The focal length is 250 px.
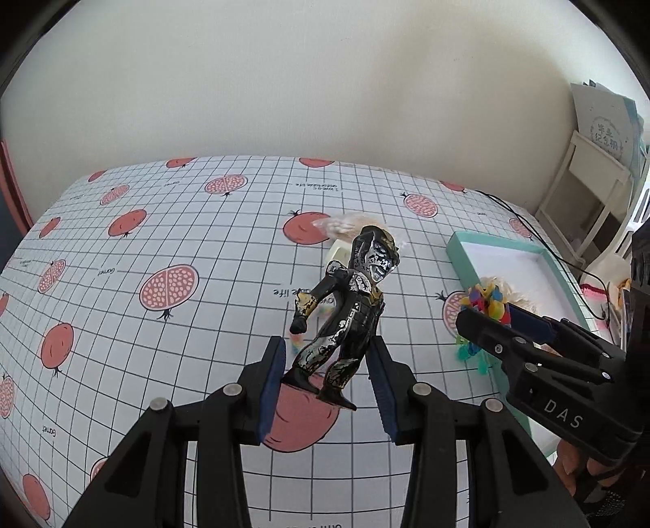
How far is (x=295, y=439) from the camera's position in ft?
0.510

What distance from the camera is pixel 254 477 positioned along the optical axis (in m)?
0.132

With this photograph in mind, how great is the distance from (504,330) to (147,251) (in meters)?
0.362

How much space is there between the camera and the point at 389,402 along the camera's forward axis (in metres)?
0.073

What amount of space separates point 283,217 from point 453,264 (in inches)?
9.09

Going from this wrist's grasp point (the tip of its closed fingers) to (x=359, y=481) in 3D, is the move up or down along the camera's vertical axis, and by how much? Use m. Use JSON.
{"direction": "down", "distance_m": 0.112}

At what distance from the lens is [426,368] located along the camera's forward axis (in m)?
0.202

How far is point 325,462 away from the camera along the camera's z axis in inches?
5.74

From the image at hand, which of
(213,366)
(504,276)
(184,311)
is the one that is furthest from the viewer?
(504,276)

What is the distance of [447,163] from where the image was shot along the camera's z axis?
0.481 m

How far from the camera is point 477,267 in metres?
0.291

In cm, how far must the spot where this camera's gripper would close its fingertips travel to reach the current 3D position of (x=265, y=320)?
10.3

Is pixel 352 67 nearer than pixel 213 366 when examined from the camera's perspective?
No

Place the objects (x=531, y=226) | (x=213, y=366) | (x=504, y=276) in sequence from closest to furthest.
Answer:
(x=213, y=366), (x=504, y=276), (x=531, y=226)

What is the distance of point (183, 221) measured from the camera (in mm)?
300

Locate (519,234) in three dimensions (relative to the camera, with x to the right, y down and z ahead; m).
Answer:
(0.397, -0.092, 0.385)

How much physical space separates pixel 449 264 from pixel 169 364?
33.2 cm

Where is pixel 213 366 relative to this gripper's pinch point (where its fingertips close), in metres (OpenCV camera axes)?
(-0.092, 0.037, 0.054)

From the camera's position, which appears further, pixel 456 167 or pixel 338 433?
pixel 456 167

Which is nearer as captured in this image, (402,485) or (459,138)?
(402,485)

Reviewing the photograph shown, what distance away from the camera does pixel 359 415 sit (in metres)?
0.172

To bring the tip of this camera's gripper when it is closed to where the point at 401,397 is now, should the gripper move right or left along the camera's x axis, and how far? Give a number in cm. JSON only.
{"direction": "right", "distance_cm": 2.6}

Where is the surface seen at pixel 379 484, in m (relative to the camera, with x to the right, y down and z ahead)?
(0.041, 0.152, 0.135)

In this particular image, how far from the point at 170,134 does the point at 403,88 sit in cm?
52.3

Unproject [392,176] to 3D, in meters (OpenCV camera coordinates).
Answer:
(0.131, -0.197, 0.436)

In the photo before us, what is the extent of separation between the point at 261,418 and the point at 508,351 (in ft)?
0.393

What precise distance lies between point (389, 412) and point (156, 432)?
74mm
